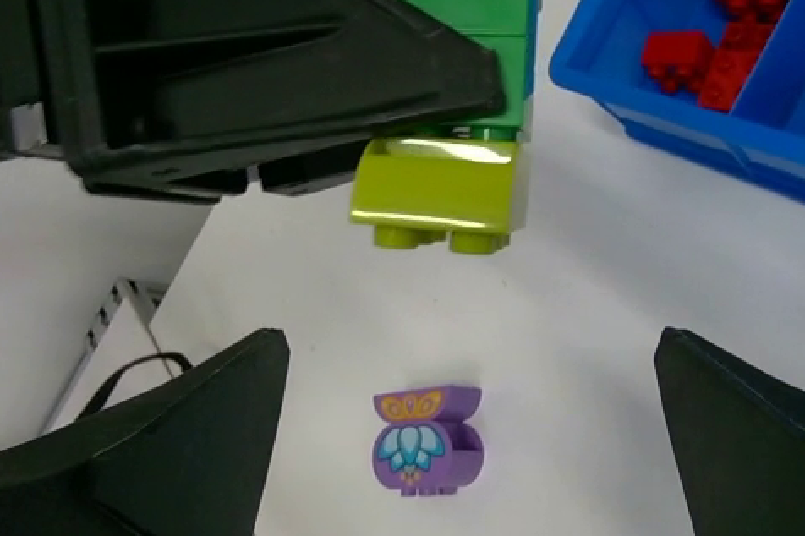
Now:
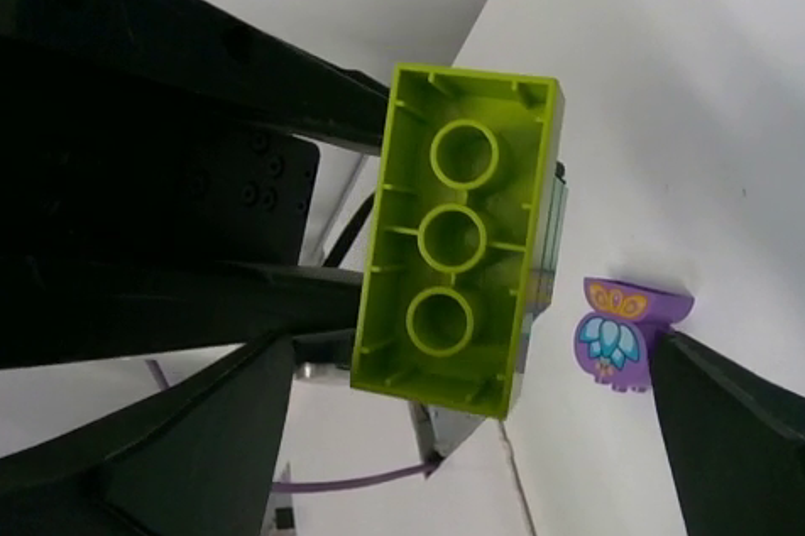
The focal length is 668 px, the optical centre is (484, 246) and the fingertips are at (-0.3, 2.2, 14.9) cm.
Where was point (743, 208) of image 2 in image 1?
[508, 300]
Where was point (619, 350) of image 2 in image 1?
[423, 452]
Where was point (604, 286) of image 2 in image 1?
[396, 397]
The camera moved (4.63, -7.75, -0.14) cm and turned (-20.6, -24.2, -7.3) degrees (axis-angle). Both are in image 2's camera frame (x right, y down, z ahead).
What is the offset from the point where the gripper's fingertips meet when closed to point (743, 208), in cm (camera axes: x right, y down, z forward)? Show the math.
Same point in image 1: (508, 300)
Lens distortion: small
Without the rotation = (508, 300) rotated by (20.6, 24.2, 7.3) degrees = (832, 67)
Parallax in y = 67 − 208 = -141 px
Pixels from centre = 67 − 246 = -179 px
Depth = (focal length × move down − pixels from centre × move ahead) / parallax = (668 × (-7.75) − (-179) × (-0.14)) / (-141) = (-5177 − 25.06) / (-141) = -5202.06 / (-141) = 36.9 cm
Right of the camera = (x − centre x) × depth / focal length = (743 − 484) × 36.9 / 668 = 14.3 cm
Down from the camera = (y − centre y) × depth / focal length = (208 − 246) × 36.9 / 668 = -2.1 cm
Offset = (right, down, depth) − fingertips = (14.3, -2.1, 36.9) − (-0.3, 2.2, 14.9) = (14.6, -4.3, 22.0) cm
Between the fingers? no
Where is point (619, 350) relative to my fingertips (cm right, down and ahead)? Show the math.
Same point in image 1: (423, 452)
Lens distortion: small
Without the rotation = (423, 452) rotated by (20.6, 24.2, 7.3) degrees = (702, 216)
Parallax in y = 216 − 350 = -134 px
Pixels from centre = 216 − 246 = -30 px
Depth = (focal length × move down − pixels from centre × move ahead) / parallax = (668 × (-7.75) − (-30) × (-0.14)) / (-134) = (-5177 − 4.2) / (-134) = -5181.2 / (-134) = 38.7 cm
Right of the camera = (x − centre x) × depth / focal length = (619 − 484) × 38.7 / 668 = 7.8 cm
Down from the camera = (y − centre y) × depth / focal length = (350 − 246) × 38.7 / 668 = 6.0 cm
Offset = (right, down, depth) − fingertips = (7.8, 6.0, 38.7) − (-0.3, 2.2, 14.9) = (8.1, 3.8, 23.8) cm
Between the fingers? no
